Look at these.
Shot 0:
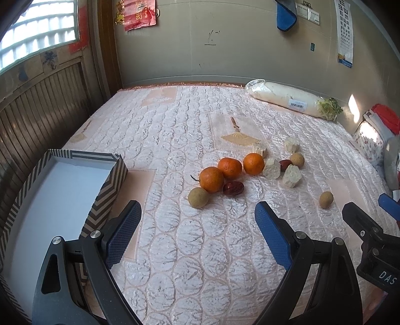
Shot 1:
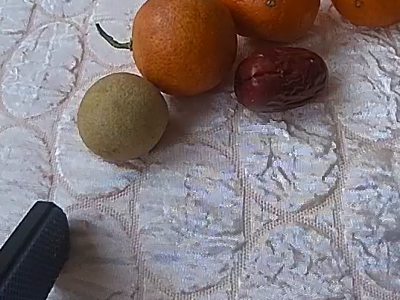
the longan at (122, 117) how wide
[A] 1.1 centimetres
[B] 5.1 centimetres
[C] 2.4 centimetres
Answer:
C
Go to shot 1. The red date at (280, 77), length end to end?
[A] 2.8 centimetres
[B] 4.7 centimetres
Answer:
A
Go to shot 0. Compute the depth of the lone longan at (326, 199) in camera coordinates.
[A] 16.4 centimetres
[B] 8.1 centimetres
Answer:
A
